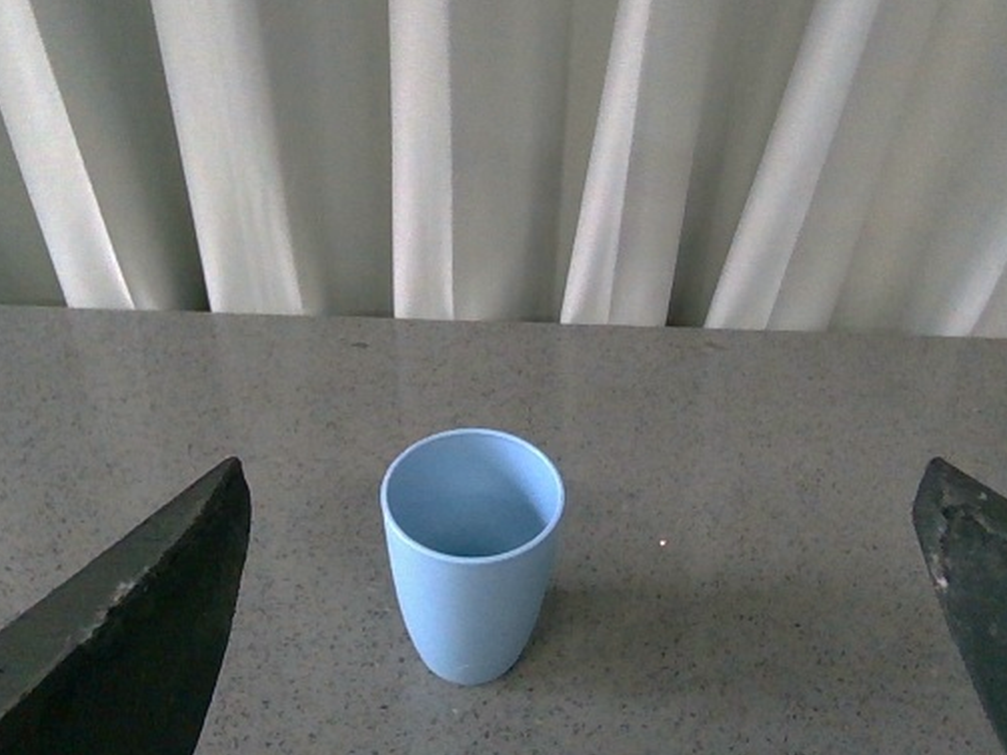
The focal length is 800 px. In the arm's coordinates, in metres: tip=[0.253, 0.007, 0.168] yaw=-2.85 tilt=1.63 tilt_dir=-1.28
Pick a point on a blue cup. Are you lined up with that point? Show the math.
Blue cup: at (471, 497)
Where the gripper would land if it went straight down: below the picture
Offset right in the picture ≈ -0.015 m
Offset up in the picture ≈ 0.230 m
Picture right, in the arm's axes = (cos(yaw), sin(yaw)) = (cos(-2.85), sin(-2.85)) = (-0.958, -0.287)
Picture up, in the arm's axes = (-sin(yaw), cos(yaw)) = (0.287, -0.958)
Move = offset right × picture right + offset up × picture up = -0.015 × (-0.958, -0.287) + 0.230 × (0.287, -0.958) = (0.080, -0.216) m
New position = tip + move = (0.253, 0.007) + (0.080, -0.216) = (0.333, -0.209) m
Length of the move = √(0.080² + (-0.216)²) = 0.230 m
Lined up (within 0.02 m)? 0.230 ≥ 0.02, so no
